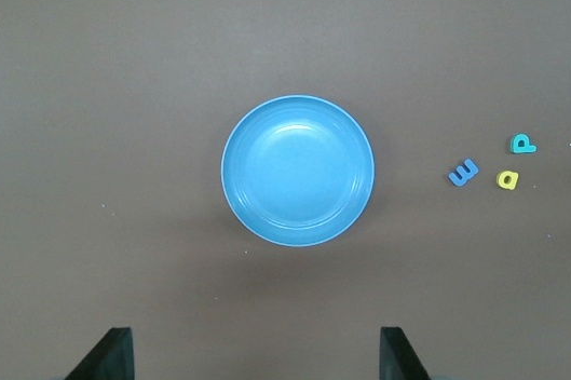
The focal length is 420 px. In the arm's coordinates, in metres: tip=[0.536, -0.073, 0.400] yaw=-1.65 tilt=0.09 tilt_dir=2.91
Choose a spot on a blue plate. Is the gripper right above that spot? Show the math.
Blue plate: pixel (298, 160)
Where the gripper would land: (280, 171)
Offset right in the picture ≈ 0.024 m
Offset up in the picture ≈ 0.014 m
Picture right, in the arm's axes = (cos(yaw), sin(yaw)) = (cos(-1.65), sin(-1.65)) = (-0.079, -0.997)
Picture up, in the arm's axes = (-sin(yaw), cos(yaw)) = (0.997, -0.079)
Move = offset right × picture right + offset up × picture up = 0.024 × (-0.079, -0.997) + 0.014 × (0.997, -0.079) = (0.012, -0.025) m
Goal = tip + move = (0.536, -0.073) + (0.012, -0.025) = (0.548, -0.098) m
Length of the move = √(0.012² + (-0.025)²) = 0.028 m
Lined up (within 0.02 m)? 0.028 ≥ 0.02, so no
